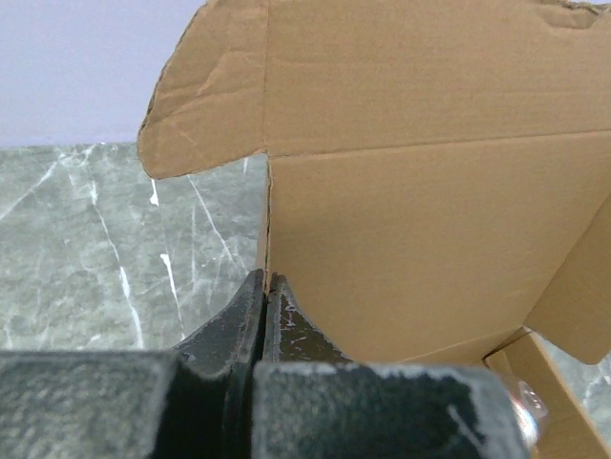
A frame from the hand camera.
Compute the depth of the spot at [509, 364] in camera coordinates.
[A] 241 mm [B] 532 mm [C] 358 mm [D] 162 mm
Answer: C
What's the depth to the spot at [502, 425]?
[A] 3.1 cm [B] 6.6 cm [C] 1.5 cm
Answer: A
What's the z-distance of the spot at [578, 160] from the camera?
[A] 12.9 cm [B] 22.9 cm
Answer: B
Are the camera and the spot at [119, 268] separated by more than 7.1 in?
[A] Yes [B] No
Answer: A
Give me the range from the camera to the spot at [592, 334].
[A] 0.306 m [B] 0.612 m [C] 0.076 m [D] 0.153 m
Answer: A
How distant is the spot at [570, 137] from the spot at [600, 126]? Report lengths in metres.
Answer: 0.021 m
